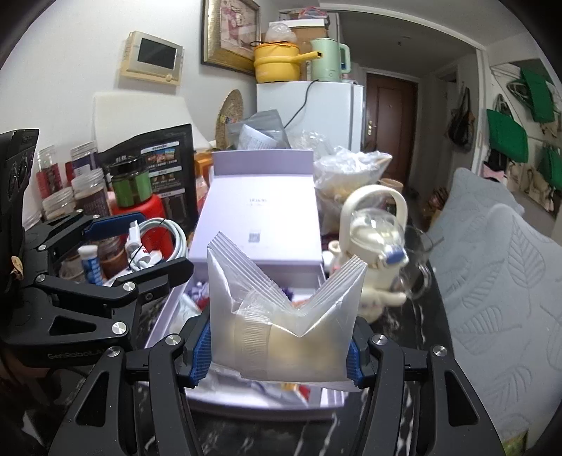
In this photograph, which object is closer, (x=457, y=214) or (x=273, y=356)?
(x=273, y=356)

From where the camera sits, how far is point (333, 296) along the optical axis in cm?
8.2

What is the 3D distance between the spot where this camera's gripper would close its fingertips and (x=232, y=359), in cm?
5.7

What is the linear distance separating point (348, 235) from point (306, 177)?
0.820 ft

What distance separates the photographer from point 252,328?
75 millimetres

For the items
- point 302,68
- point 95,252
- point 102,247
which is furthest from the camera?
point 302,68

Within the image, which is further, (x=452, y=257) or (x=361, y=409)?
(x=452, y=257)

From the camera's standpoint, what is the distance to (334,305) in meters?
0.078

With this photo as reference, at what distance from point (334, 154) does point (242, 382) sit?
0.468 m

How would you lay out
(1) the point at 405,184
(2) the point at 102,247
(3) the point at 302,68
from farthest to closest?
1. (1) the point at 405,184
2. (3) the point at 302,68
3. (2) the point at 102,247

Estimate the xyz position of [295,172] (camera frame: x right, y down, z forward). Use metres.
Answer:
(0.043, -0.147, 0.458)

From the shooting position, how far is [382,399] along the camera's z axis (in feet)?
0.143

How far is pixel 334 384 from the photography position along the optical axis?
8.9 cm

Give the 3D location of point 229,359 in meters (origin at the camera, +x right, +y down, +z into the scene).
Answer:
(-0.019, 0.049, 0.077)

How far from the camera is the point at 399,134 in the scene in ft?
9.541

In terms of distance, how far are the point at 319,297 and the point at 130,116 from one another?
2.041ft

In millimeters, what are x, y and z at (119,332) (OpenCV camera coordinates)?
(-66, 39, 67)

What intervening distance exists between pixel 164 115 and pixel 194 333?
0.673m

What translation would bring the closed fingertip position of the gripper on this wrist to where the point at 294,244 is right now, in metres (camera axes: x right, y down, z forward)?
(0.028, -0.028, 0.225)

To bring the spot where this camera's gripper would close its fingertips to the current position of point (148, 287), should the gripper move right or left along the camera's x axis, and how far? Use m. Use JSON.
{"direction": "left", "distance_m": 0.071}

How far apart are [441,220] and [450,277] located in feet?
1.434

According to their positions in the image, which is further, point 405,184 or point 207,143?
point 405,184

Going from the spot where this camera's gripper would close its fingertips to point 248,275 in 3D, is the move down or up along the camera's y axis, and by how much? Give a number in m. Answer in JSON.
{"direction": "up", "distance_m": 0.021}

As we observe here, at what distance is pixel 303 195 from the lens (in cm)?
41.9

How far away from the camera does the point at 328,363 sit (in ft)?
0.244

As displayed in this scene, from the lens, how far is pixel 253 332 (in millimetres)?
75

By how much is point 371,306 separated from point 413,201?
323.7 centimetres
